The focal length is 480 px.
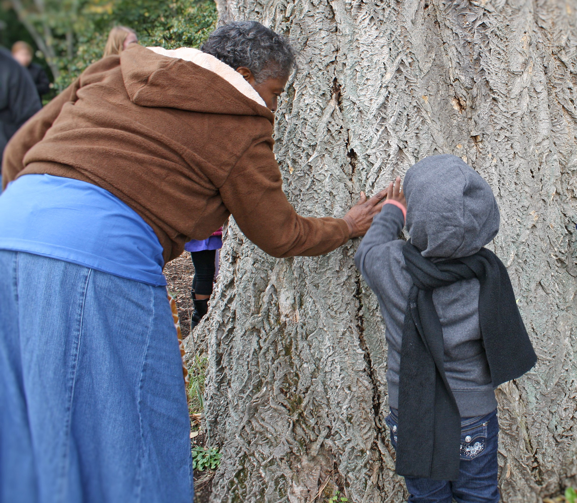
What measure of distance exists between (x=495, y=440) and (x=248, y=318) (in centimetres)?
121

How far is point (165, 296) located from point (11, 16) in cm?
1731

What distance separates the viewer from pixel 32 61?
1114 centimetres

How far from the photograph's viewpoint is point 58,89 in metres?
9.36

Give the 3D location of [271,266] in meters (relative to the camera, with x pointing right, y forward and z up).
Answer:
(-0.08, 2.33, -0.07)

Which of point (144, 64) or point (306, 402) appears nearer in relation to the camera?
point (144, 64)

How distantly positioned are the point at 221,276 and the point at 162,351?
0.90 m

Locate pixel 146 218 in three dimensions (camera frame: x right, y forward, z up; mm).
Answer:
(-492, 1663, 114)

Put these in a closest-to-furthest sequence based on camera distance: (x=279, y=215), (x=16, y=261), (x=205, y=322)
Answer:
(x=16, y=261), (x=279, y=215), (x=205, y=322)

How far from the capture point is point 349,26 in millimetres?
2047

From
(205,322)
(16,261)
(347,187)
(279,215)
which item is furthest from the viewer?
(205,322)

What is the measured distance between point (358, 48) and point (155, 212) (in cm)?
112

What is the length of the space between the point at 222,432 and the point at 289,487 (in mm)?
471

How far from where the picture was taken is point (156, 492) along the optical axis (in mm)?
1626

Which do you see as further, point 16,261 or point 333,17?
point 333,17

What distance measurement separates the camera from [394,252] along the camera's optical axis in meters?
1.78

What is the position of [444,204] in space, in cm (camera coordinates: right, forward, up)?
(50, 155, 15)

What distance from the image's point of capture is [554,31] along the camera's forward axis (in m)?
2.04

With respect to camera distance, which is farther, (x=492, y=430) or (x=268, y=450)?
(x=268, y=450)

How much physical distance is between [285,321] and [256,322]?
0.50ft

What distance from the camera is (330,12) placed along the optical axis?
2.07 m

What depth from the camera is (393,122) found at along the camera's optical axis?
6.65 ft

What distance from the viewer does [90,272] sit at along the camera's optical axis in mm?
1521
